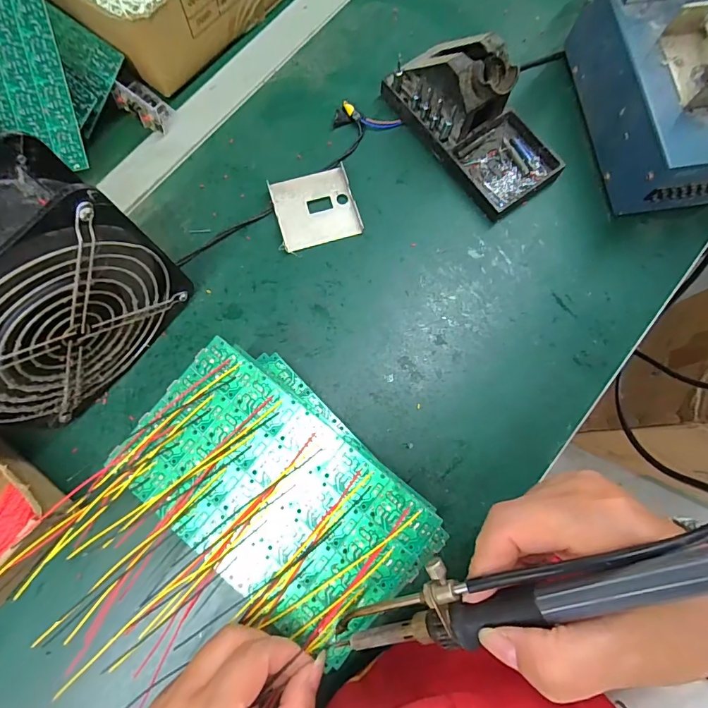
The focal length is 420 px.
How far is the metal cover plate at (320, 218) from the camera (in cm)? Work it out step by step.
Opposite edges: (276, 219), (353, 198)
Real size ≈ 7.0 cm
Apparent size = √((353 − 276)² + (219 − 198)²) = 80 px
Depth = focal length × real size / apparent size = 420 × 7.0 / 80 = 36.8 cm
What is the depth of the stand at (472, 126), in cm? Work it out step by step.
Opposite edges: (428, 49), (531, 196)
Real size ≈ 14.9 cm
Apparent size = √((531 − 428)² + (196 − 49)²) = 179 px
Depth = focal length × real size / apparent size = 420 × 14.9 / 179 = 35.0 cm
